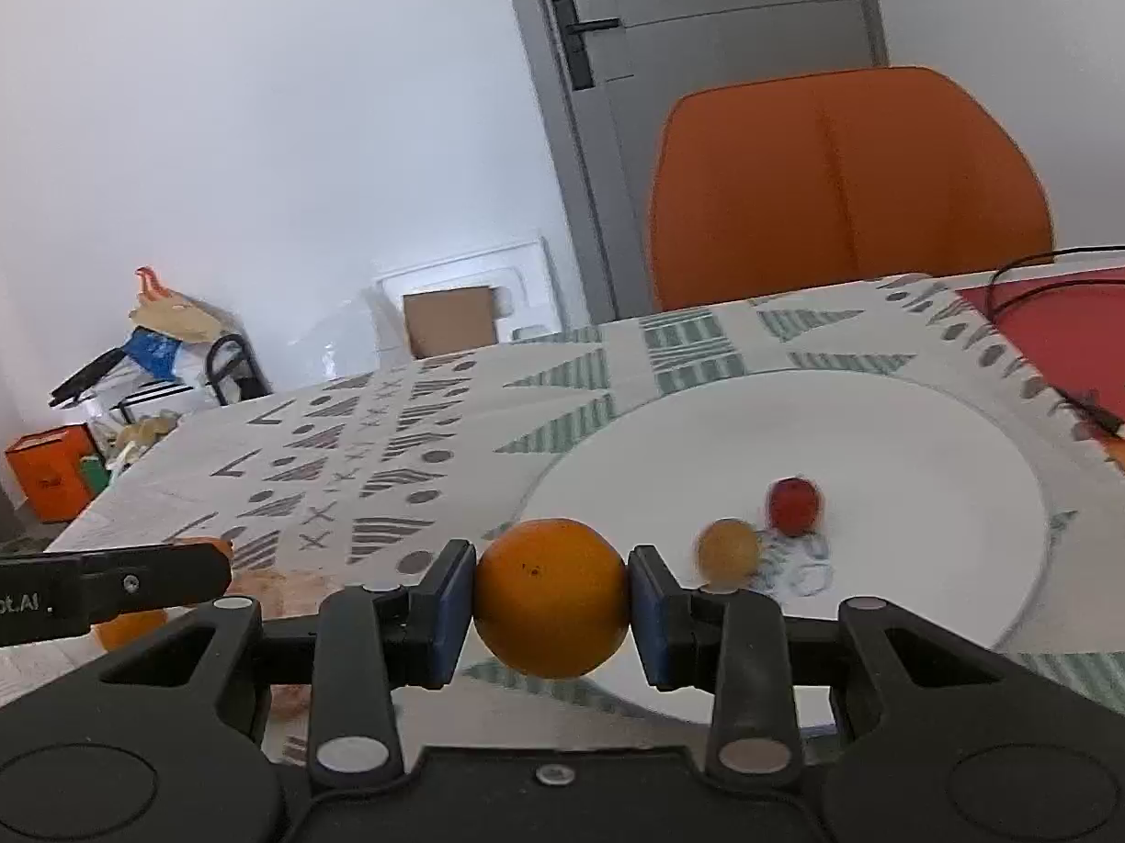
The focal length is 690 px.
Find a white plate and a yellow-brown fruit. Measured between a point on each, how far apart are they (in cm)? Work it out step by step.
White plate: pixel (948, 430), depth ≈ 26.1 cm
Yellow-brown fruit: pixel (730, 549), depth ≈ 25.0 cm
Difference across the image ≈ 11.2 cm
Depth difference = 26.1 - 25.0 = 1.1 cm
Total distance = √(difference across the image² + depth difference²) = √(11.2² + 1.1²) = 11.3 cm
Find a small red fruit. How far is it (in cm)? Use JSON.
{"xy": [794, 504], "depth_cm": 26.6}
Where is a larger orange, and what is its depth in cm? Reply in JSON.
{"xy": [551, 596], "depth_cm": 11.7}
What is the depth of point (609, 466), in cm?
31.1
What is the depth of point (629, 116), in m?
1.57
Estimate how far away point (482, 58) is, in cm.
153.4
